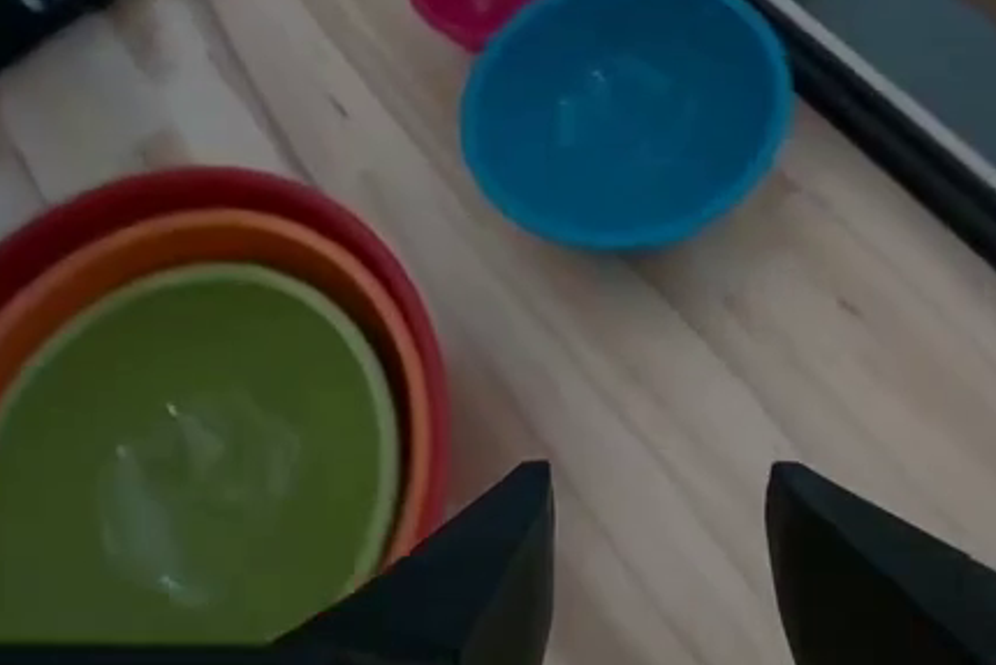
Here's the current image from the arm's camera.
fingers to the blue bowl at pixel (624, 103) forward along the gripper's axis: 33.1 cm
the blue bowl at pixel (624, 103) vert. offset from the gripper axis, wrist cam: up: 4.6 cm
